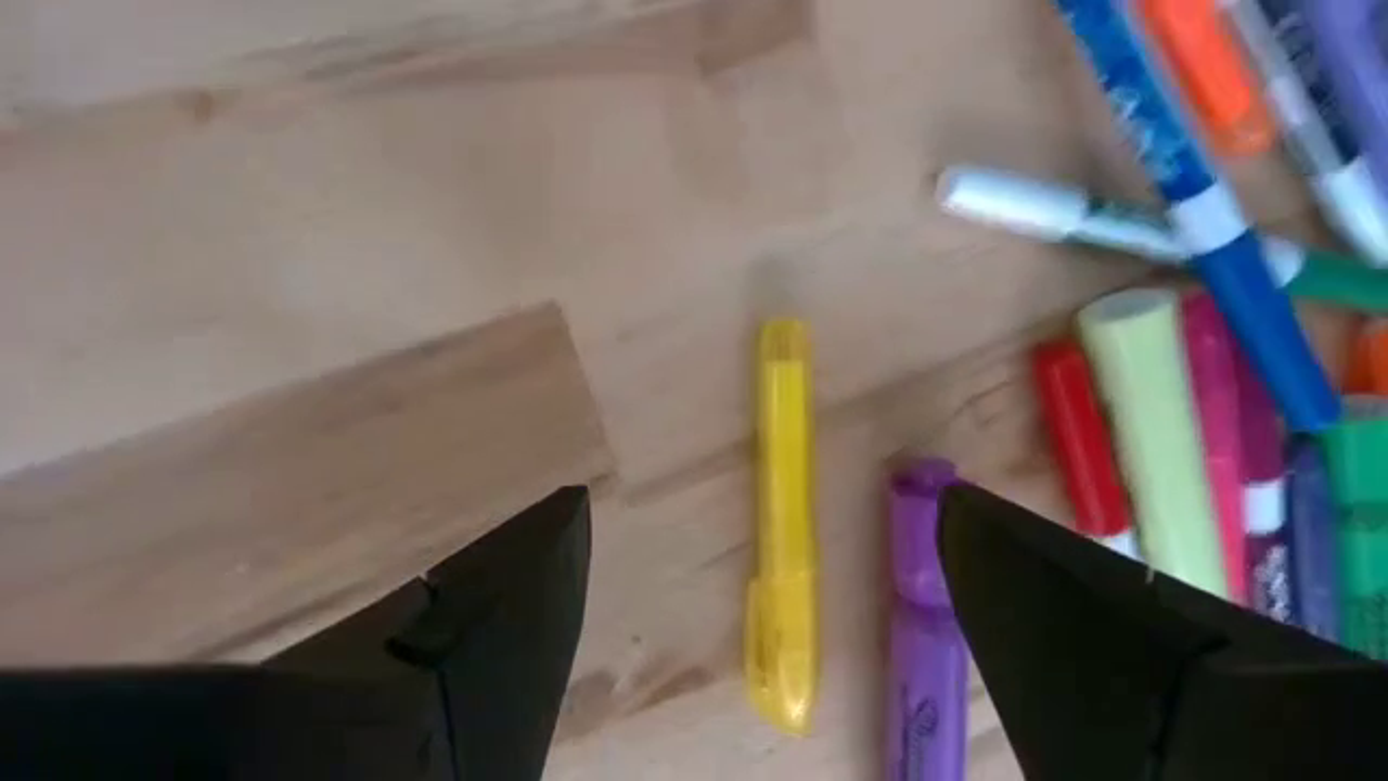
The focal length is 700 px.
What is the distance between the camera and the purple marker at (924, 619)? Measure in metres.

0.151 metres

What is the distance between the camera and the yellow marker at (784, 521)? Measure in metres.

0.145 metres

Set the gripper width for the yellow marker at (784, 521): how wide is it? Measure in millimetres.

13 millimetres

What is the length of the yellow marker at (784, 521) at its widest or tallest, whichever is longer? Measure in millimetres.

89 millimetres

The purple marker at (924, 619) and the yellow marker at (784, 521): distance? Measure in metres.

0.038 metres

